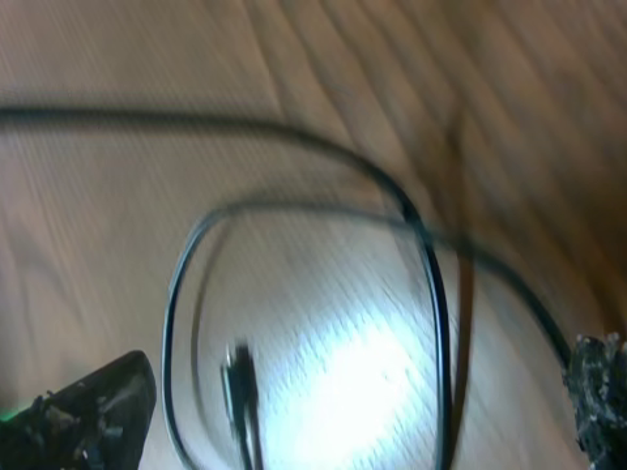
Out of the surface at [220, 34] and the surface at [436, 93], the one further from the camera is the surface at [220, 34].
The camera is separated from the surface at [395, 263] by 14 centimeters.
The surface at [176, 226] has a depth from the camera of 21 centimeters.
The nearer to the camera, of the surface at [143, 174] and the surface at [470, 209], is the surface at [470, 209].
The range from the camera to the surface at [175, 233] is 21 centimeters.
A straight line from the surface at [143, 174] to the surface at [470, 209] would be 17 centimeters long.
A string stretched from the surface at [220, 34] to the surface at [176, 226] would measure 9 centimeters.
